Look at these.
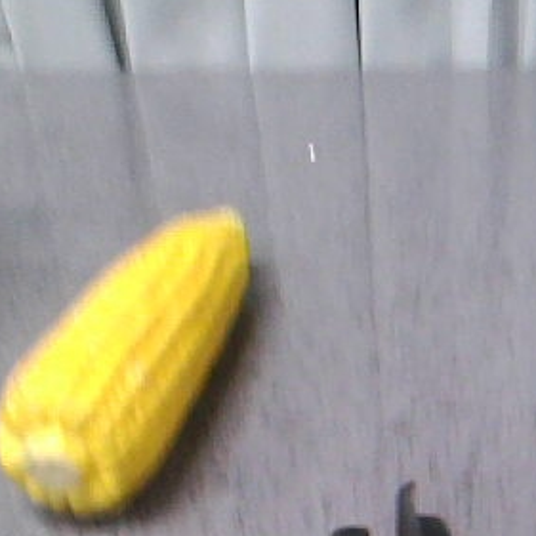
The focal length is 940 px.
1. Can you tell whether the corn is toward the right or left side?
left
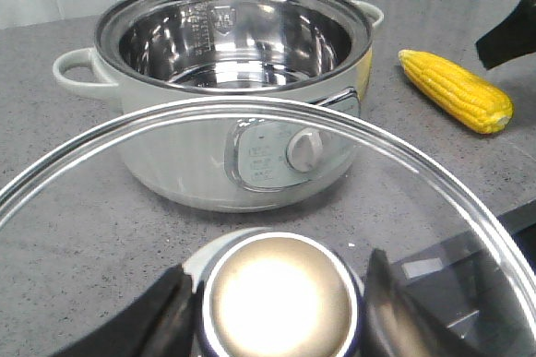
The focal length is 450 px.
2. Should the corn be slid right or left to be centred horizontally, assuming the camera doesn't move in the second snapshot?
left
